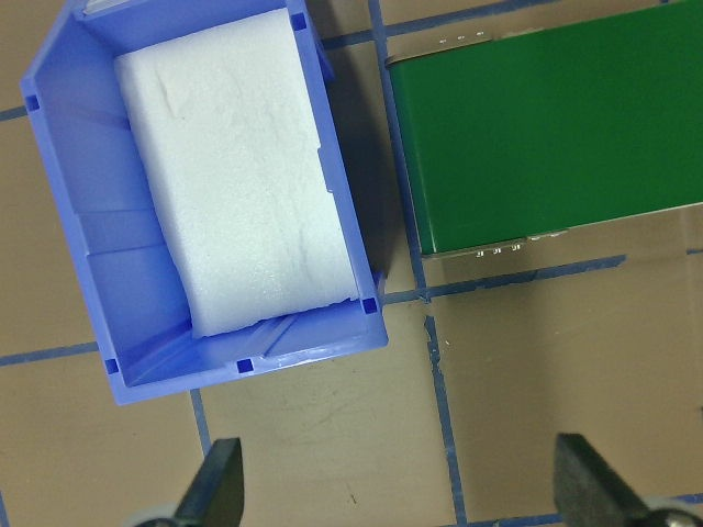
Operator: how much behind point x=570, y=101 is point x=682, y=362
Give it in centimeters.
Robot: 9 centimetres
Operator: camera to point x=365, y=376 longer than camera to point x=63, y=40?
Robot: yep
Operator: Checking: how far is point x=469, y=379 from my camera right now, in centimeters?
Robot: 48 centimetres
